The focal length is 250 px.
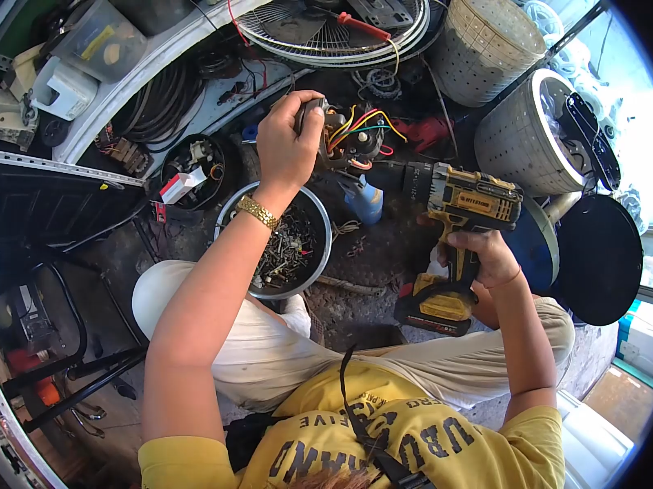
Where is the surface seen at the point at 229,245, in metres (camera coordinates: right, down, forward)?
(-0.096, 0.001, 0.238)

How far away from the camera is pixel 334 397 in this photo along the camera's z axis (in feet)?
0.981

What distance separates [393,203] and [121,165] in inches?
33.14

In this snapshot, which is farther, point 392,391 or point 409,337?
point 409,337

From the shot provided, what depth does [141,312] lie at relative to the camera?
0.251 meters

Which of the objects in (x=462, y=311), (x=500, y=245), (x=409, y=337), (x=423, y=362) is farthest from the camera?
(x=409, y=337)

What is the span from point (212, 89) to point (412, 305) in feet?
2.597

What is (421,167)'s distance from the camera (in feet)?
0.865

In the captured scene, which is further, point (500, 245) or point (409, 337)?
point (409, 337)

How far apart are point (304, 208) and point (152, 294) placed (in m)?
0.474

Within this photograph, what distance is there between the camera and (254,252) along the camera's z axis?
25.8 cm

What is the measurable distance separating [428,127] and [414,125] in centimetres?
4.2

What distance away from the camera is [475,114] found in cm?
61.5

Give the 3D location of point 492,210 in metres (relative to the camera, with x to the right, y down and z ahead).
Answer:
(0.185, -0.037, 0.233)

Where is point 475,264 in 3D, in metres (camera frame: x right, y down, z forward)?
(0.194, 0.025, 0.284)

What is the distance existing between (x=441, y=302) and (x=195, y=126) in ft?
2.497

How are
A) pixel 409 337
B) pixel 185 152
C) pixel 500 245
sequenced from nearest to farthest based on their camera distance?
pixel 500 245 < pixel 185 152 < pixel 409 337

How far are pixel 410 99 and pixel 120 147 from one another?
2.950 feet

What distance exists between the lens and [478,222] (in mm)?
254

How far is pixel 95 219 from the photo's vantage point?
63.3 centimetres

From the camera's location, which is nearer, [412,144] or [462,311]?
[462,311]

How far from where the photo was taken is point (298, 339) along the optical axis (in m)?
0.393

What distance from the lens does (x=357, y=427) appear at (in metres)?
0.228
